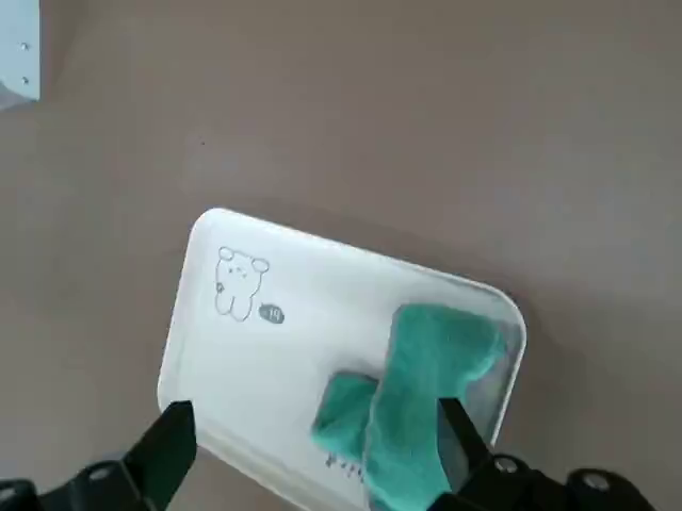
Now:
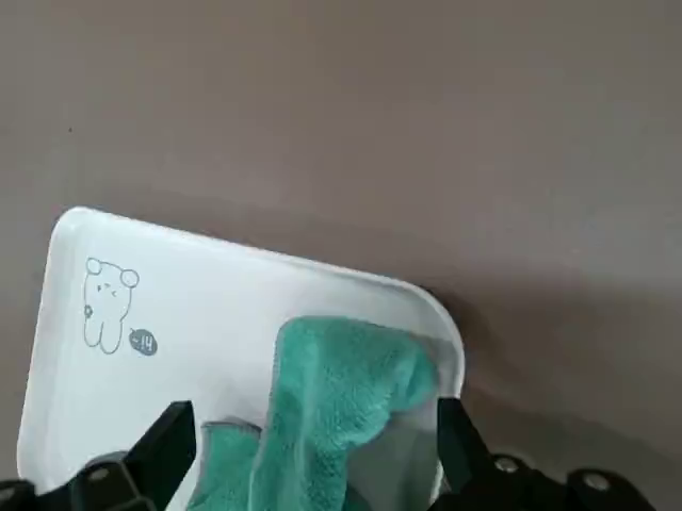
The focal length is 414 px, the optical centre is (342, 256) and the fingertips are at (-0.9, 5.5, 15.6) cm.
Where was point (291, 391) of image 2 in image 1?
[406, 352]
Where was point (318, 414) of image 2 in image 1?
[429, 368]
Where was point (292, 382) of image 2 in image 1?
[407, 346]
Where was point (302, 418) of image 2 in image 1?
[416, 370]
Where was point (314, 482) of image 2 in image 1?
[430, 410]
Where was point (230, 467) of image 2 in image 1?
[349, 403]
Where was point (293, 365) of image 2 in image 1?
[406, 335]
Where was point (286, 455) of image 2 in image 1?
[404, 392]
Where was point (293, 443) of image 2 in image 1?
[410, 385]
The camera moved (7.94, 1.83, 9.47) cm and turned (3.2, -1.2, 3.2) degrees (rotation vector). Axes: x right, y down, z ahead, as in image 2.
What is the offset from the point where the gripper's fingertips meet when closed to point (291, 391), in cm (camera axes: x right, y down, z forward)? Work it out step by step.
Same point in image 1: (406, 352)
Lens distortion: small
Corrected for the turn = (406, 352) rotated by (-3.2, 1.2, -3.2) degrees = (422, 373)
Shift in x = 422 - 291 = 131 px
Pixels from centre = 422 - 342 = 80 px
Depth = (focal length * move right - pixels from centre * move ahead) / shift = (414 * 7.94 - 80 * 9.47) / 131 = (3287.16 - 757.6) / 131 = 2529.56 / 131 = 19.3 cm
Right of the camera = (x - centre x) * depth / focal length = (291 - 342) * 19.3 / 414 = -2.4 cm
Down from the camera = (y - centre y) * depth / focal length = (391 - 256) * 19.3 / 414 = 6.3 cm
Offset = (right, down, depth) - fingertips = (-2.4, 6.3, 19.3) - (-0.9, 5.5, 15.6) = (-1.5, 0.8, 3.7) cm
Between the fingers? no
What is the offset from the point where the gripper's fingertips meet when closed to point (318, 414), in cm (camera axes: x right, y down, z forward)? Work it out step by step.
Same point in image 1: (429, 368)
Lens distortion: small
Corrected for the turn = (429, 368) rotated by (-3.2, 1.2, -3.2) degrees = (447, 388)
Shift in x = 447 - 318 = 129 px
Pixels from centre = 447 - 342 = 105 px
Depth = (focal length * move right - pixels from centre * move ahead) / shift = (414 * 7.94 - 105 * 9.47) / 129 = (3287.16 - 994.35) / 129 = 2292.81 / 129 = 17.8 cm
Right of the camera = (x - centre x) * depth / focal length = (318 - 342) * 17.8 / 414 = -1.0 cm
Down from the camera = (y - centre y) * depth / focal length = (414 - 256) * 17.8 / 414 = 6.8 cm
Offset = (right, down, depth) - fingertips = (-1.0, 6.8, 17.8) - (-0.9, 5.5, 15.6) = (-0.1, 1.3, 2.2) cm
Between the fingers? no
